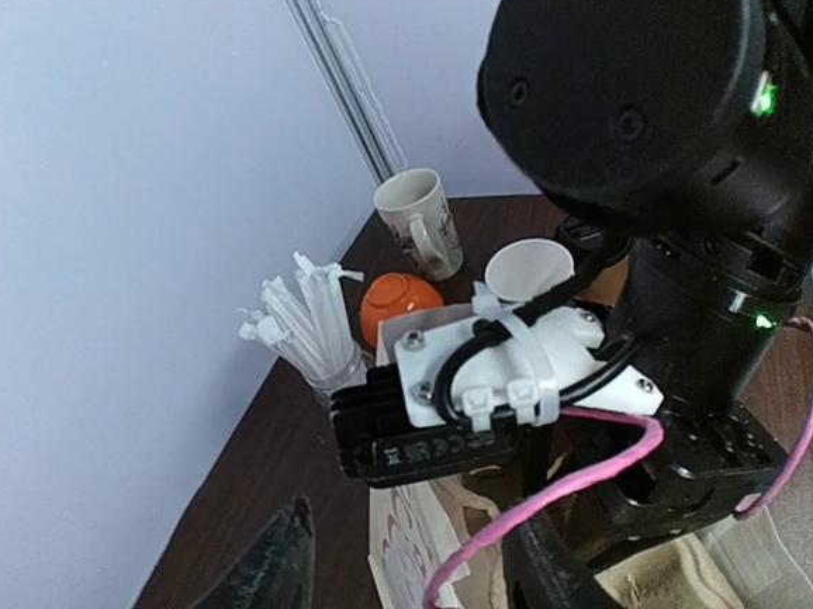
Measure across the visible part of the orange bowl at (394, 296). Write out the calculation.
Real span ≈ 9.6 cm
Opposite edges: (362, 322), (425, 282)
Span in the image = √((425 − 362)² + (322 − 282)²) = 75 px
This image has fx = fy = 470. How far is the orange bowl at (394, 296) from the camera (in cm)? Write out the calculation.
Depth = focal length × real span ÷ span in the image = 470 × 9.6 ÷ 75 = 60.2 cm
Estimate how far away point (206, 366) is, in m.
0.584
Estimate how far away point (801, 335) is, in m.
0.382
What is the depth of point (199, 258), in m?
0.574
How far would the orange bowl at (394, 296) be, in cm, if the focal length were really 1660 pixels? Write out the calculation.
Depth = focal length × real span ÷ span in the image = 1660 × 9.6 ÷ 75 = 212.5 cm
